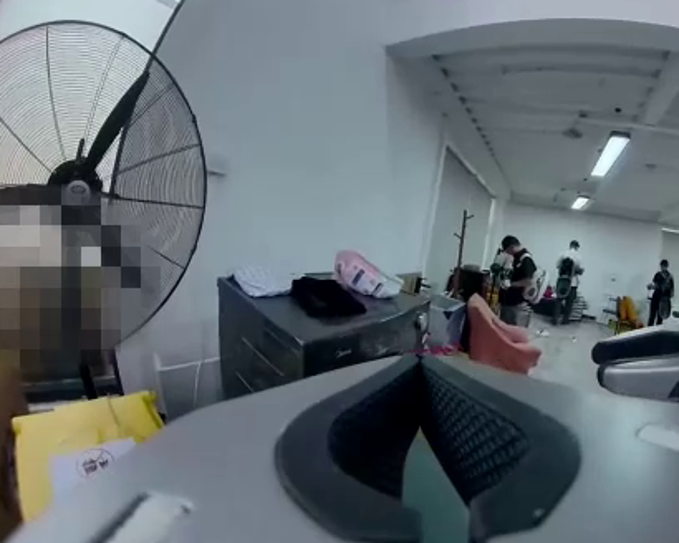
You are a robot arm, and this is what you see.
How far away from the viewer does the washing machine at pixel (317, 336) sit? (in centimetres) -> 53.5 cm
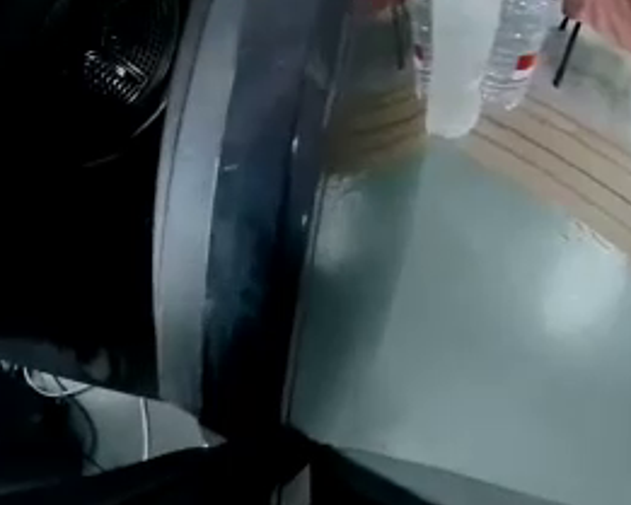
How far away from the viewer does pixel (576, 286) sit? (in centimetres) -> 70.5 cm
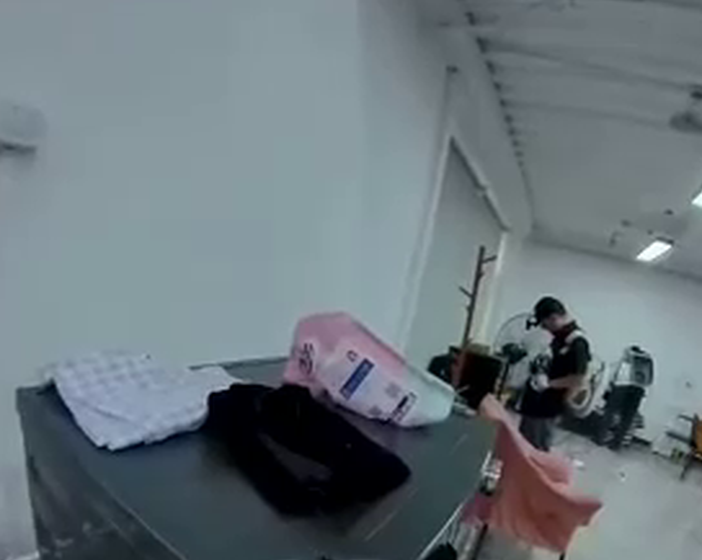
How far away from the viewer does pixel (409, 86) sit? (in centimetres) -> 179.6 cm
